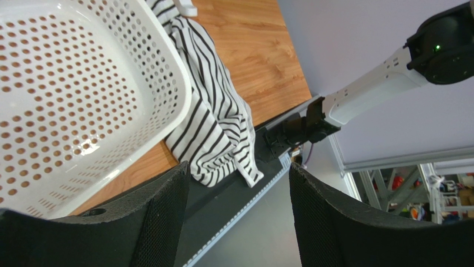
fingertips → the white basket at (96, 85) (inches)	11.3
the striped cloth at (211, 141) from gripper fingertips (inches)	9.2
